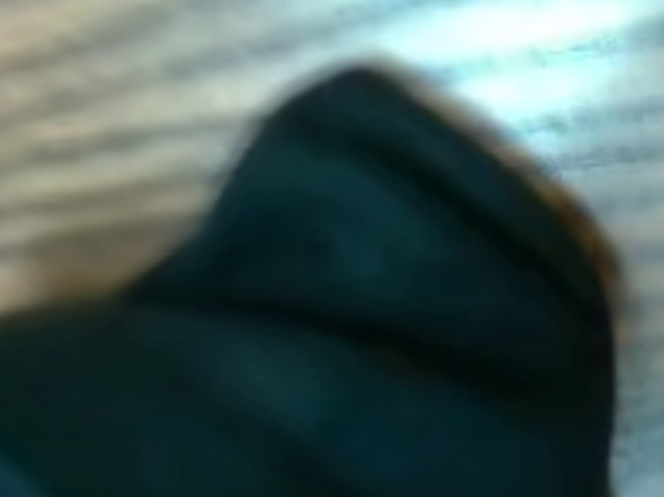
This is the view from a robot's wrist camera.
what's the real distance the surface at <335, 107> to the surface at <90, 73>
A rough figure will do.
Answer: approx 37 millimeters
How far is the surface at <5, 253> from where the picture was taken? A rough figure will do.
Answer: It's roughly 171 millimeters from the lens.
Of the two, the surface at <335, 277> and the surface at <18, 52>, which is closest to the camera?
Answer: The surface at <335, 277> is the nearer one.
I need the actual distance from the surface at <601, 182> to the surface at <335, 277>, not the on-screen one. A rough figure will do.
Answer: 36 millimeters or so.
Work out how far the surface at <335, 107> is from the camera's viewpoint. A rough figure will do.
Answer: Approximately 147 millimeters.
What is the distance between the camera and the surface at <601, 182>? A rough figure will do.
Answer: It's 140 millimeters away.
